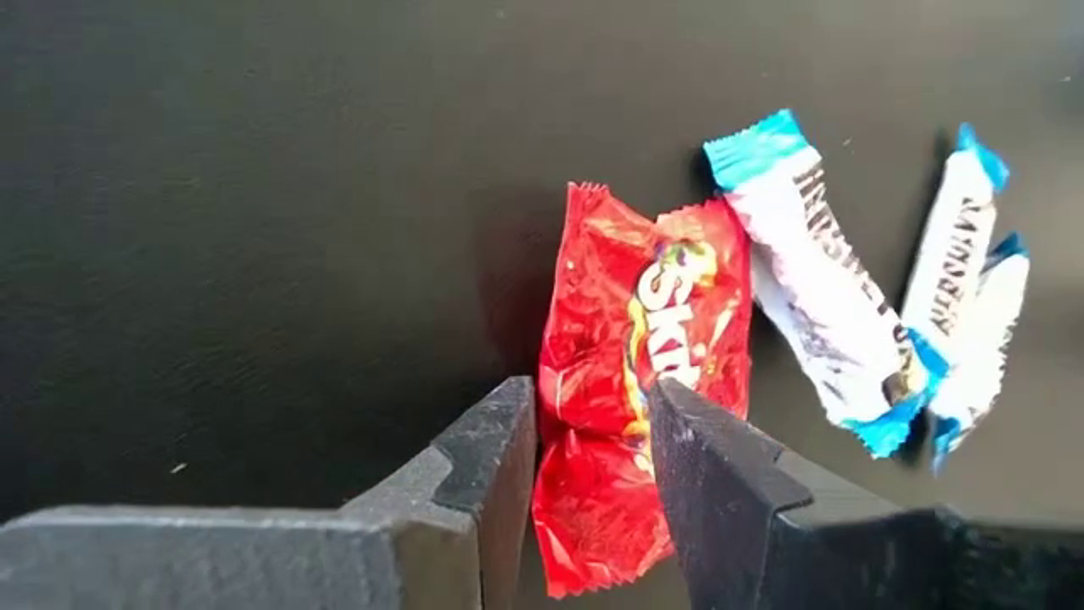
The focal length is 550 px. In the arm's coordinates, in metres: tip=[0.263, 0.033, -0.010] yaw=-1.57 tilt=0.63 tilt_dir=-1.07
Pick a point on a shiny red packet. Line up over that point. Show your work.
Shiny red packet: pixel (636, 382)
Going straight down, the gripper lands at: (596, 405)
Error right in the image ≈ 0.003 m
Error up in the image ≈ 0.005 m
Image right, in the arm's axes = (cos(yaw), sin(yaw)) = (cos(-1.57), sin(-1.57)) = (0.001, -1.000)
Image up, in the arm's axes = (-sin(yaw), cos(yaw)) = (1.000, 0.001)
Move = error right * image right + error up * image up = 0.003 * (0.001, -1.000) + 0.005 * (1.000, 0.001) = (0.005, -0.003) m
Target = tip + move = (0.263, 0.033) + (0.005, -0.003) = (0.268, 0.030) m
Length of the move = sqrt(0.005^2 + (-0.003)^2) = 0.006 m
Already lined up (within 0.02 m)? 0.006 < 0.02, so yes
